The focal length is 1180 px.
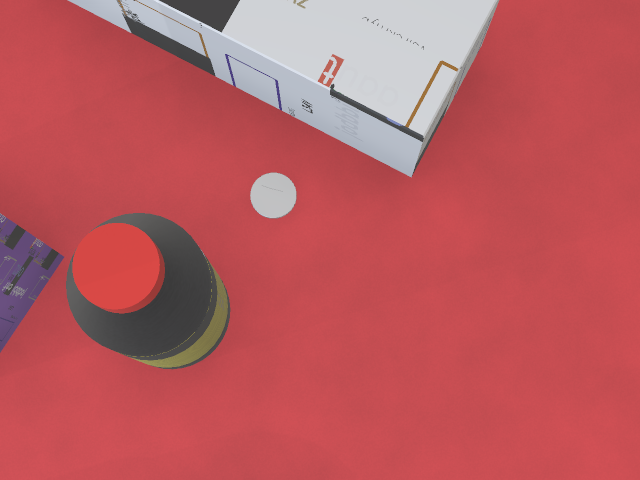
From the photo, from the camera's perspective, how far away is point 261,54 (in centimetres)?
48.8

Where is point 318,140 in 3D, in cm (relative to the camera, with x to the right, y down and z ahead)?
(-0.1, -4.7, 56.0)

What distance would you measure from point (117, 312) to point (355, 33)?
160mm

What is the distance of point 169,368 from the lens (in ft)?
1.761

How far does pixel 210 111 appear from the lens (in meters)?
0.563

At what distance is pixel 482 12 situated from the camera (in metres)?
0.489

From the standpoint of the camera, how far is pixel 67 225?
0.554m

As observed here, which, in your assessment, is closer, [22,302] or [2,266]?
[2,266]

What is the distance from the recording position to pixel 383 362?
1.780 ft

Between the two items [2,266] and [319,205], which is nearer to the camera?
[2,266]

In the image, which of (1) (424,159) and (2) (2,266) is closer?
(2) (2,266)

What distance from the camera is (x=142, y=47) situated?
56.9 cm

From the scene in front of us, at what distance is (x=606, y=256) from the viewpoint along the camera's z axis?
1.804ft

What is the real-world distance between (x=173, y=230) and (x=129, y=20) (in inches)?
5.72

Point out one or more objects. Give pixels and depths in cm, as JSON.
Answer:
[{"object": "coin", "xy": [273, 195], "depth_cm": 55.4}]

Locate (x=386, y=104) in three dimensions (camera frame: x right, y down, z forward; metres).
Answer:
(0.027, -0.056, 0.483)

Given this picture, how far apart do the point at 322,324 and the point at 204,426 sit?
7.1cm

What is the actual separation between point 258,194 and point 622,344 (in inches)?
7.20
